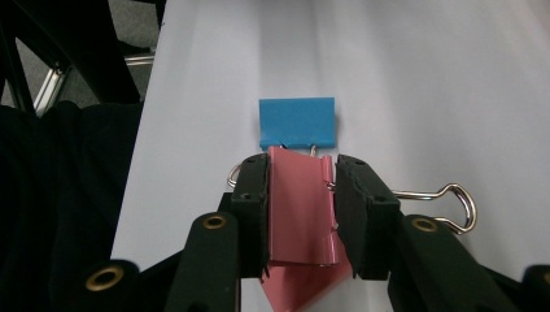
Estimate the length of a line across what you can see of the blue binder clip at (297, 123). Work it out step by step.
True size: about 4.1 cm
Edges: (259, 124), (334, 123)
Apparent size = sqrt((334 - 259)^2 + (124 - 123)^2) = 75 px
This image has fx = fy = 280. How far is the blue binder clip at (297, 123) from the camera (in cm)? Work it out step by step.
Depth = focal length * true size / apparent size = 280 * 4.1 / 75 = 15.3 cm
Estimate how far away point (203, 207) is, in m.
0.151
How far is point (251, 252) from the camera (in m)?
0.076
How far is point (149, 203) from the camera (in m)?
0.154
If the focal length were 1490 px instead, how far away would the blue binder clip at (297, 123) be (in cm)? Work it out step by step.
Depth = focal length * true size / apparent size = 1490 * 4.1 / 75 = 81.5 cm
